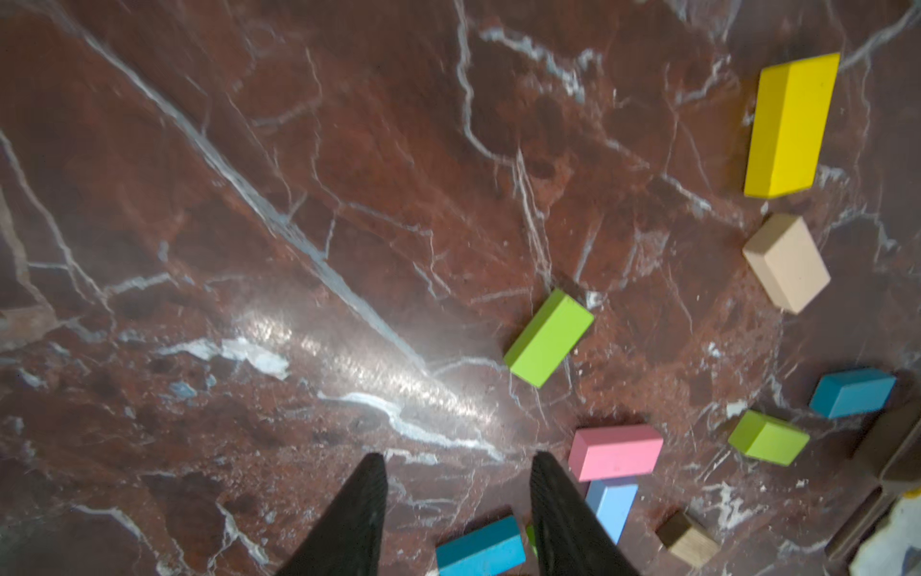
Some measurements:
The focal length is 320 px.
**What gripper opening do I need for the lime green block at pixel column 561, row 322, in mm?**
Roughly 27 mm.

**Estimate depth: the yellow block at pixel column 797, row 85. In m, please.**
Roughly 0.159 m.

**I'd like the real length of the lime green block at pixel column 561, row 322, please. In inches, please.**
Roughly 2.0 in.

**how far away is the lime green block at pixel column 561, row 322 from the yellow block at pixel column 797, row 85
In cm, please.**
Roughly 15.9 cm.

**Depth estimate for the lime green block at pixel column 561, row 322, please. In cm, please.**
Roughly 17.6 cm.

